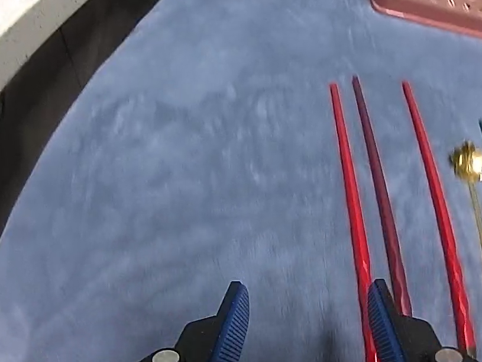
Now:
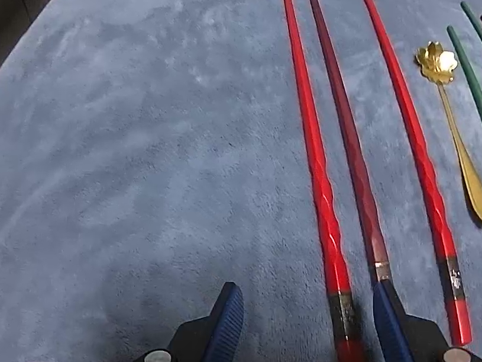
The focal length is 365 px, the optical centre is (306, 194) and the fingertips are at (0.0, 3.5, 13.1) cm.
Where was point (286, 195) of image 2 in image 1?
[335, 293]
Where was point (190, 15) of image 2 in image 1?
[243, 104]
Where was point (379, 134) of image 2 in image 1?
[416, 236]
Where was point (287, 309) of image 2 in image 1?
out of view
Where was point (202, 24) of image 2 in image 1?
[256, 116]
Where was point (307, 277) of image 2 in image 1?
out of view
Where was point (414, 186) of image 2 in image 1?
[443, 283]
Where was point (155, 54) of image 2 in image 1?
[212, 145]
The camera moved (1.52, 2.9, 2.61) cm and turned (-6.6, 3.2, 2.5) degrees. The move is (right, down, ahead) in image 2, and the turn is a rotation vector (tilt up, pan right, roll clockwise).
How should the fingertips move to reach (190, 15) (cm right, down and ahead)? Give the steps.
In image 1: (243, 104)
Lens distortion: too large to triangulate
Depth by eye ≈ 21.0 cm
Right of the camera ≈ -7.6 cm
Down from the camera ≈ -11.7 cm
From the fingertips = (right, down, depth) - fingertips = (-7.6, -11.7, 21.0) - (0.0, 3.5, 13.1) = (-7.6, -15.2, 7.9) cm
Between the fingers? no
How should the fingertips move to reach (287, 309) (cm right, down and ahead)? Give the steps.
In image 1: out of view, so can't triangulate
Depth by eye ≈ 13.9 cm
Right of the camera = (x - centre x) · depth / focal length = (287 - 306) · 13.9 / 365 = -0.7 cm
Down from the camera = (y - centre y) · depth / focal length = (309 - 194) · 13.9 / 365 = 4.4 cm
From the fingertips = (right, down, depth) - fingertips = (-0.7, 4.4, 13.9) - (0.0, 3.5, 13.1) = (-0.7, 0.9, 0.8) cm
Between the fingers? maybe
